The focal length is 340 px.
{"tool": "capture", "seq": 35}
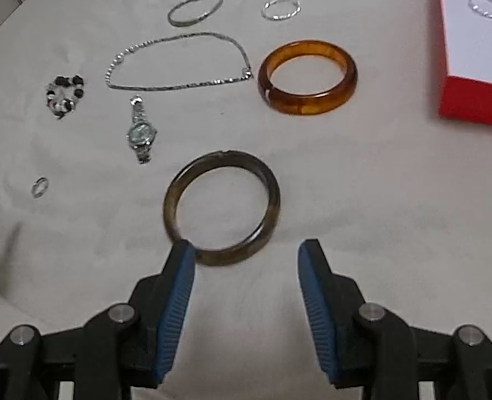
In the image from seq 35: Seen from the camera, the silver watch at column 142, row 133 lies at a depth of 26.9cm.
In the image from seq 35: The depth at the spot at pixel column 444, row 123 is 19.9cm.
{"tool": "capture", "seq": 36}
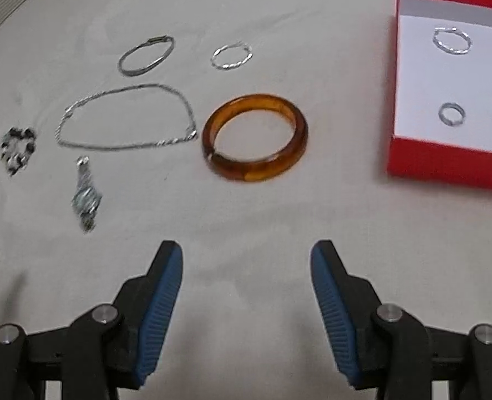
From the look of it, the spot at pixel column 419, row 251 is 17.5cm from the camera.
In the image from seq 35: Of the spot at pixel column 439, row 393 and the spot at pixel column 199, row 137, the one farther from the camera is the spot at pixel column 199, row 137.
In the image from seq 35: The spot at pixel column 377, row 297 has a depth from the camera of 16.7cm.
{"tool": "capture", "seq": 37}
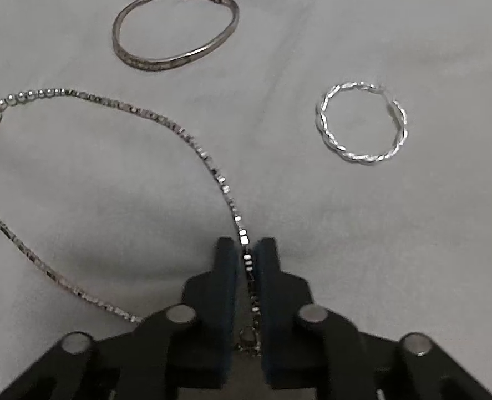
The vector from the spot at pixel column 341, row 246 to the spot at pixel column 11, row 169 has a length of 14.6cm.
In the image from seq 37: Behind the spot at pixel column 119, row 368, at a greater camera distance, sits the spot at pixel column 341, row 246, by 5.0cm.
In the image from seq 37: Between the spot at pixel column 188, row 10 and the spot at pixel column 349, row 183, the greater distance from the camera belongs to the spot at pixel column 188, row 10.
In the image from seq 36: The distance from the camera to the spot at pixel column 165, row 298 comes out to 10.0cm.
